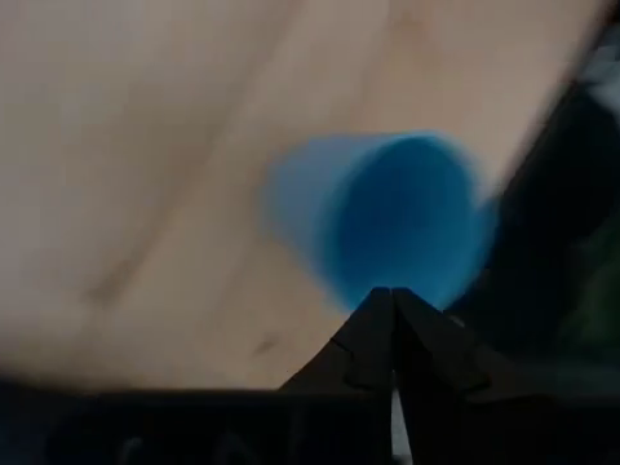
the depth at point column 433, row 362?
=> That's 6.5 centimeters.
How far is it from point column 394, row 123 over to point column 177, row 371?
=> About 20.4 centimeters apart.
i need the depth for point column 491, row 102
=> 29.9 centimeters.
